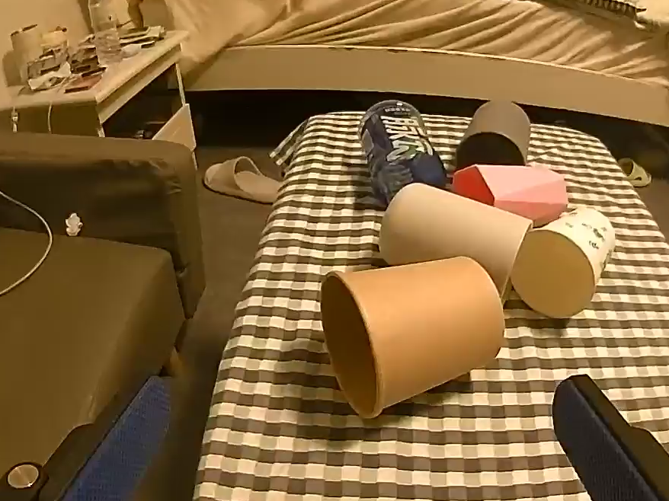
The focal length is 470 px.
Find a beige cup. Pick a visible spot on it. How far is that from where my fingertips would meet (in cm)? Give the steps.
Where the fingertips would meet: pixel (359, 366), depth: about 13.1 cm
Beige cup: pixel (404, 329), depth: about 23.7 cm
Forward = object depth - fingertip depth = 23.7 - 13.1 = 10.6 cm
Right of the fingertips: about 2.3 cm
Down from the fingertips: about 0.8 cm
Distance = sqrt(forward^2 + right^2 + down^2) = sqrt(10.6^2 + 2.3^2 + 0.8^2) = 10.9 cm
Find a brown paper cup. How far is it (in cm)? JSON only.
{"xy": [561, 260], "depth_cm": 31.1}
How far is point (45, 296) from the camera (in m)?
0.601
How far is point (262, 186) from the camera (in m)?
1.321
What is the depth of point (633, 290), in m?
0.356
